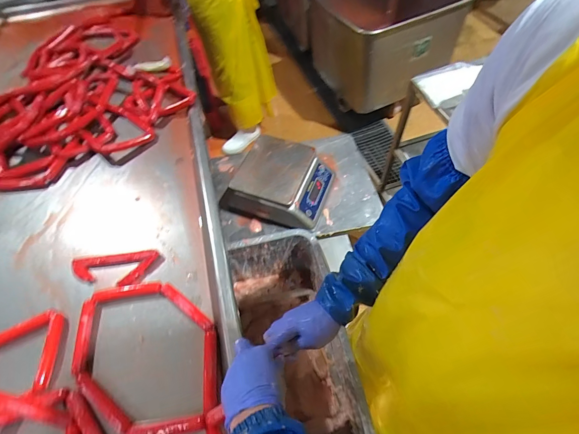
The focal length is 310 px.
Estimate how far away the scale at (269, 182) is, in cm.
91.8
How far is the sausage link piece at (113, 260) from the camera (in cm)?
68.8
